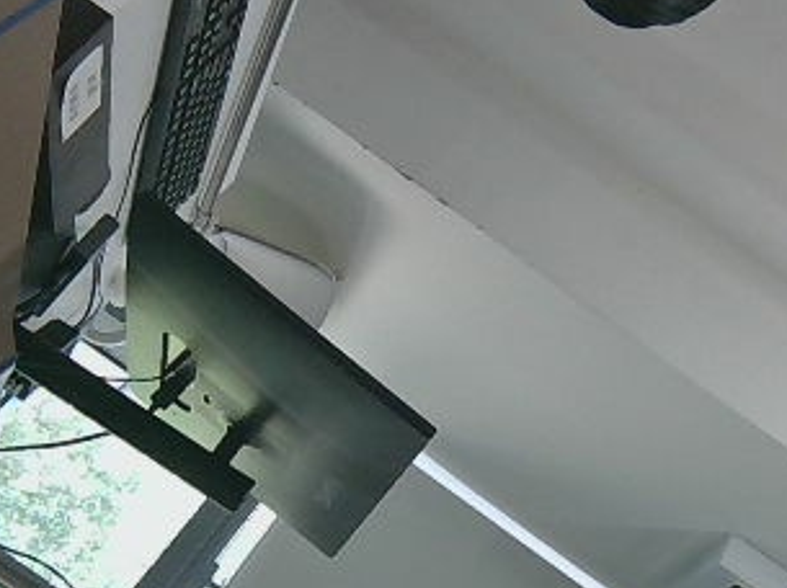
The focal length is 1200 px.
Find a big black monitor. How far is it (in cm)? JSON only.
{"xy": [225, 359], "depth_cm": 111.0}
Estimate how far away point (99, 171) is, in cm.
108.4
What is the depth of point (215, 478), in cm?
120.1
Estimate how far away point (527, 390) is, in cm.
261.1
